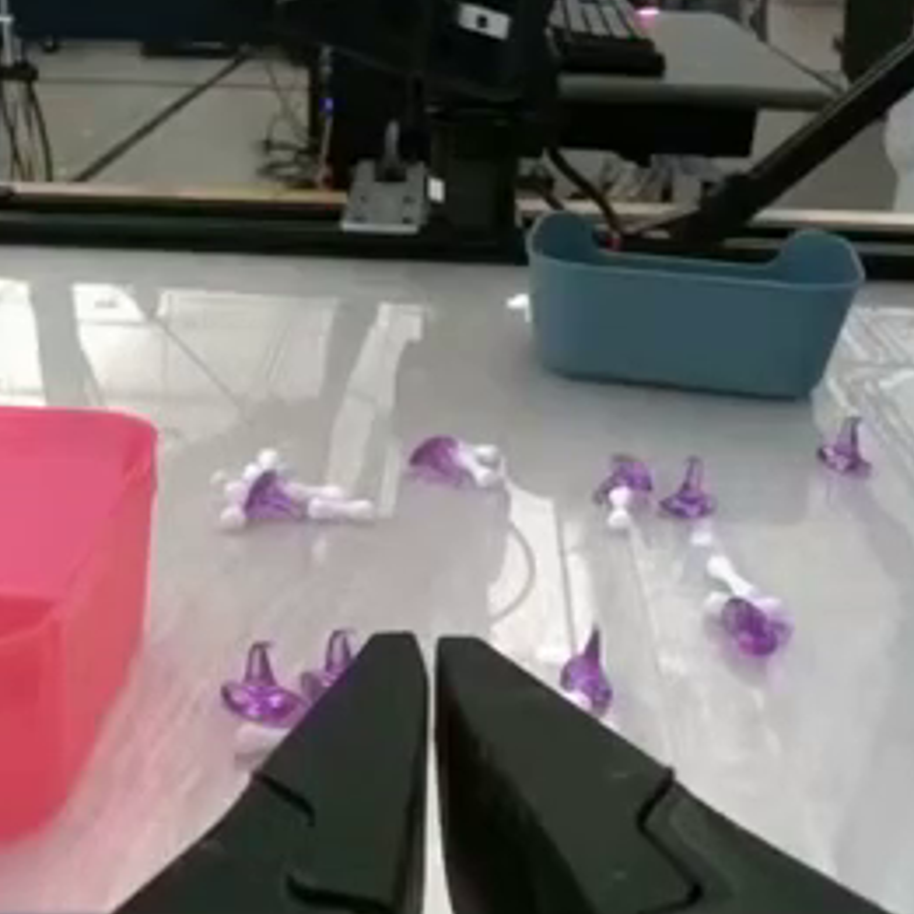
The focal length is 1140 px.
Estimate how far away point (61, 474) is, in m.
0.36
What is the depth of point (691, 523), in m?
0.43
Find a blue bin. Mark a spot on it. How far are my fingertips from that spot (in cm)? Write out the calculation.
Where the fingertips would meet: at (434, 685), depth: about 11.0 cm
Blue bin: at (705, 323), depth: about 52.1 cm
Ahead = object depth - fingertip depth = 52.1 - 11.0 = 41.1 cm
Right of the fingertips: about 16.3 cm
Down from the fingertips: about -9.4 cm
Distance = sqrt(ahead^2 + right^2 + down^2) = sqrt(41.1^2 + 16.3^2 + (-9.4)^2) = 45.2 cm
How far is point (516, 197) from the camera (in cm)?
77.8
